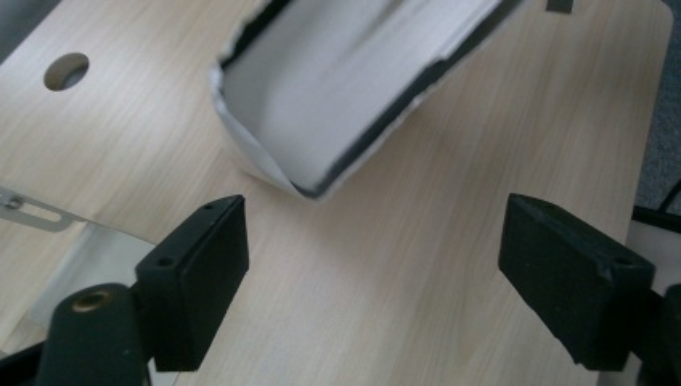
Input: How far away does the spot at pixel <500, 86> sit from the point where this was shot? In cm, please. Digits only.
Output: 28.4
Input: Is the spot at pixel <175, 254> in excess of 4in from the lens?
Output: No.
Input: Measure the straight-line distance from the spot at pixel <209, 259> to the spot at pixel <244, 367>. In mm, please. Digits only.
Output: 184
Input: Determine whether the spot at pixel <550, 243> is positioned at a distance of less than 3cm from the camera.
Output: No.
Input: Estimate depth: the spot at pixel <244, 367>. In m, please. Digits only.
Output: 0.228
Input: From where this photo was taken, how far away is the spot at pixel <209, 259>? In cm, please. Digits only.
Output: 7.8
